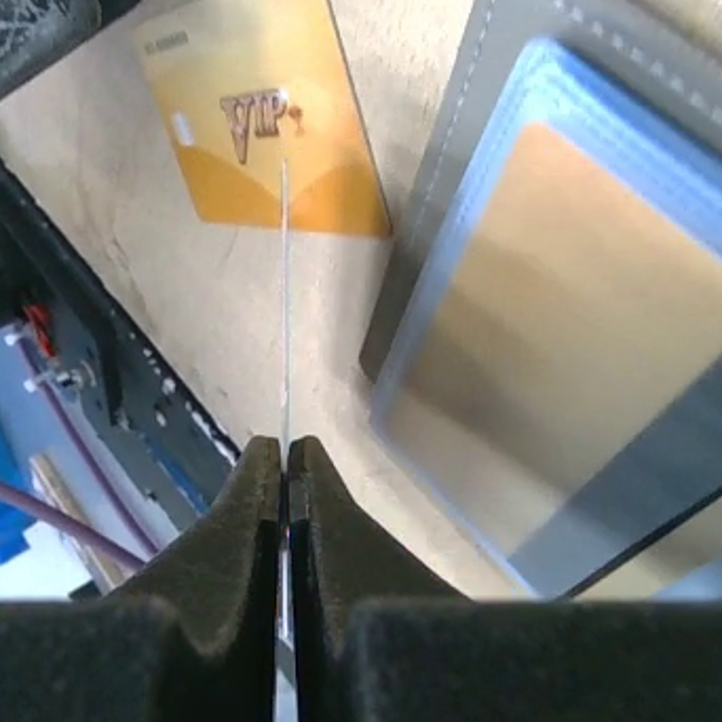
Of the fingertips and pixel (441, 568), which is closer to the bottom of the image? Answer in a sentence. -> Pixel (441, 568) is closer to the bottom edge than the fingertips.
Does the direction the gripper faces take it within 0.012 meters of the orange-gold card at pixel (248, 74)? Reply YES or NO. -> NO.
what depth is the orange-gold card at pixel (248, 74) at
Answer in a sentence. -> The camera is 0.178 meters from the orange-gold card at pixel (248, 74).
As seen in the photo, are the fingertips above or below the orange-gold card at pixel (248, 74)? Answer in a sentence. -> In the photo, the fingertips are below the orange-gold card at pixel (248, 74).
